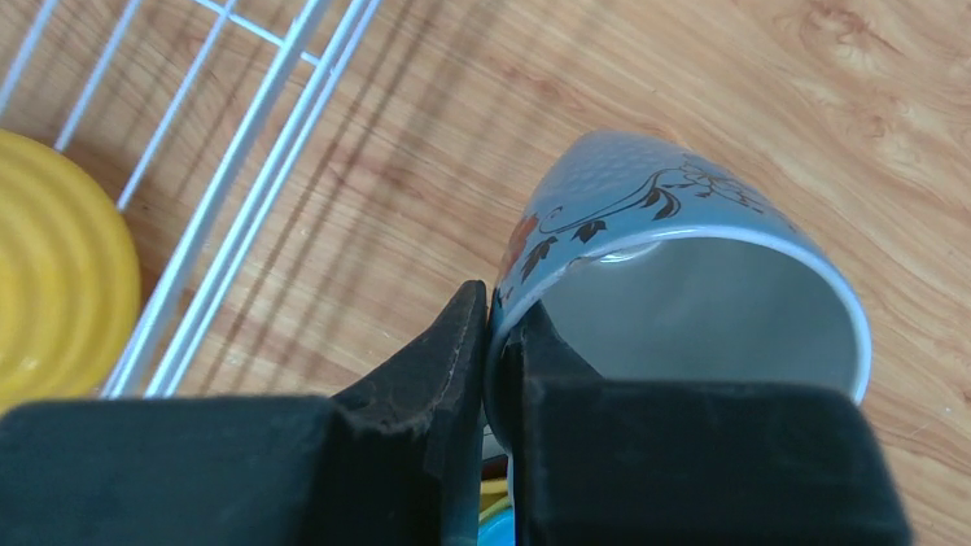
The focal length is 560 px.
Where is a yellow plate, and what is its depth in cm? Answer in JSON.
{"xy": [57, 250], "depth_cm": 20.7}
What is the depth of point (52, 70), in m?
0.249
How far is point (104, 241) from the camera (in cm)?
22.0
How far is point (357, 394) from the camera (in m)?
0.078
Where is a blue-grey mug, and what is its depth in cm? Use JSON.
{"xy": [683, 283], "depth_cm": 16.4}
